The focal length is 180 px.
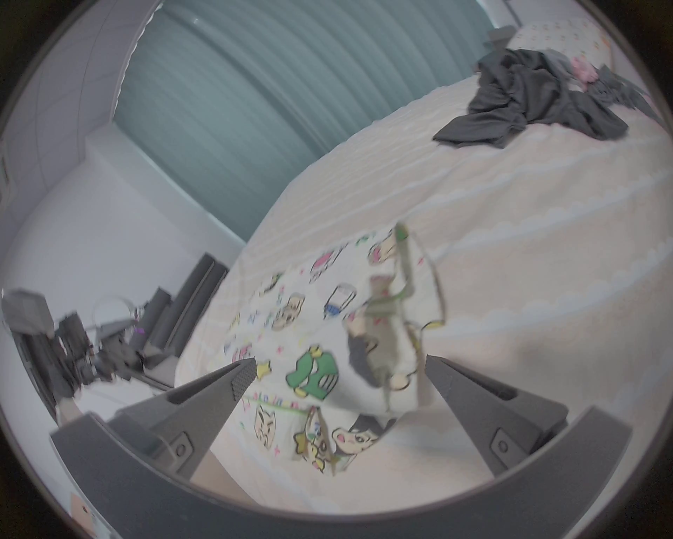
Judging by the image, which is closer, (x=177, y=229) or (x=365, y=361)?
(x=365, y=361)

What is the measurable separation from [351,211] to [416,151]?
195 mm

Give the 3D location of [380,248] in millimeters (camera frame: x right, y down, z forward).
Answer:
(41, -20, 165)

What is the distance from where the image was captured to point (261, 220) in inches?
79.73

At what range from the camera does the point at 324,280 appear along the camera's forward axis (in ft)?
0.615

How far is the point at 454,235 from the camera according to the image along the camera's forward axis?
15.9 cm

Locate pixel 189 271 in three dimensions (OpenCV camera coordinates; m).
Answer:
(-1.779, 0.017, 1.835)

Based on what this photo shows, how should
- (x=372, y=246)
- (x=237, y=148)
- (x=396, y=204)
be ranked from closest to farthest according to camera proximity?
(x=372, y=246) → (x=396, y=204) → (x=237, y=148)

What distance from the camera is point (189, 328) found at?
4.869 ft

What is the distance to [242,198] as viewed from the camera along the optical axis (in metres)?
1.800

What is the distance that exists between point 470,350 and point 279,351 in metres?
0.160

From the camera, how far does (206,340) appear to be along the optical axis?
0.437 m

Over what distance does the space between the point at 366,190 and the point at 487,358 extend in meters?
0.346

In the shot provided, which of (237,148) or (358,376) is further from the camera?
(237,148)

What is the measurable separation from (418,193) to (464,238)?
0.119 metres

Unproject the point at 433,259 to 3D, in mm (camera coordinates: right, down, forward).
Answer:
(93, -10, 160)

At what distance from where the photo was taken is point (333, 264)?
192 millimetres

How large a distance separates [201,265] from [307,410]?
227.6 cm

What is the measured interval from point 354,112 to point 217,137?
4.107 ft

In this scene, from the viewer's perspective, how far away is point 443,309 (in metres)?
0.130

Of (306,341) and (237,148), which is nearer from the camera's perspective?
(306,341)

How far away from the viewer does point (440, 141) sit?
279 millimetres

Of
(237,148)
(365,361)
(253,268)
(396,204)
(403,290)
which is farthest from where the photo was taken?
(237,148)
